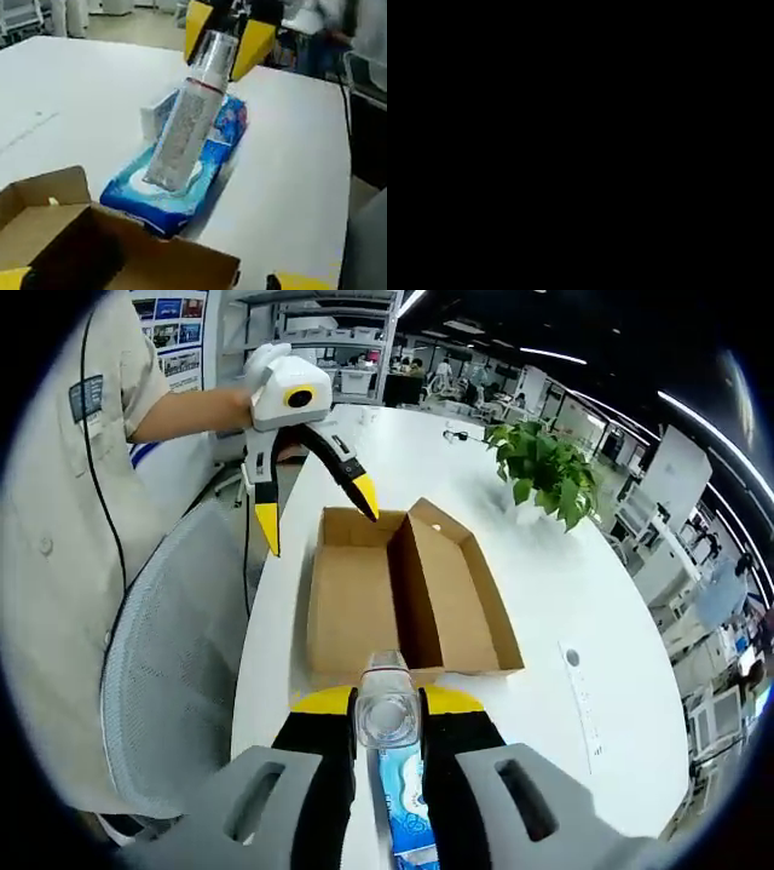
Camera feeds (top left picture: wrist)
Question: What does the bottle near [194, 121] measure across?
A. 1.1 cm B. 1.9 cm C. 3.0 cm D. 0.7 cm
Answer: C

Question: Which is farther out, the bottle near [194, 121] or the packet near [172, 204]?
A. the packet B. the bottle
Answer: A

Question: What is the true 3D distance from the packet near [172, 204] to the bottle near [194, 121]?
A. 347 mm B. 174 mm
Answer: B

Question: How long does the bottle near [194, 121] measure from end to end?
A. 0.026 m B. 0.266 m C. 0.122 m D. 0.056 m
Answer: C

